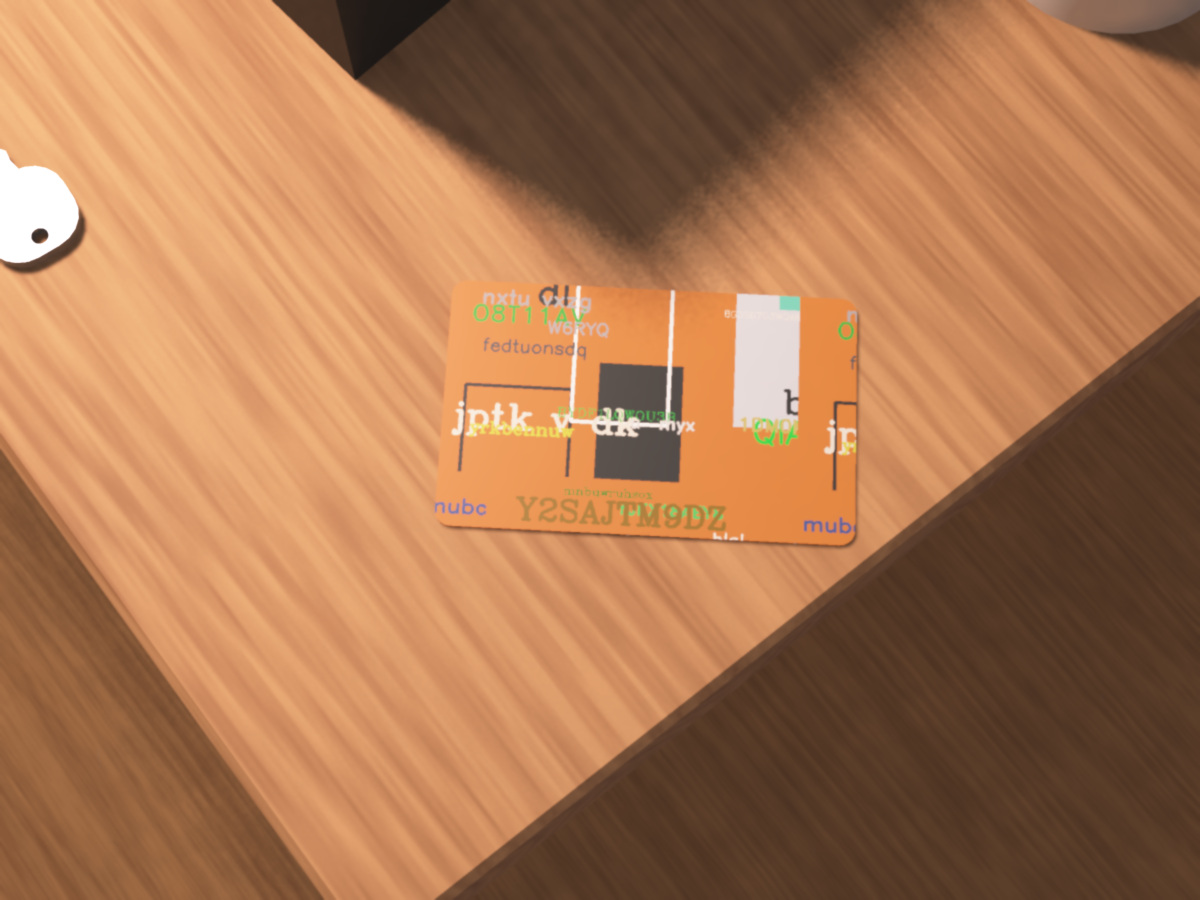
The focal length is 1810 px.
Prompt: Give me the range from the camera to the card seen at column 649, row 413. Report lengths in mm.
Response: about 376mm

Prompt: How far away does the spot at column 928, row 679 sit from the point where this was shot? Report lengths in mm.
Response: about 1089mm

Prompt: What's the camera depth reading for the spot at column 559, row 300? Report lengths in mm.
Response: about 383mm

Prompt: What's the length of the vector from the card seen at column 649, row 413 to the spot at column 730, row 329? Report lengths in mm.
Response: about 25mm

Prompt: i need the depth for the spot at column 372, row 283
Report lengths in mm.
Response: about 385mm

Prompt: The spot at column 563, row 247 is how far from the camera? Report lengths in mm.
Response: about 388mm

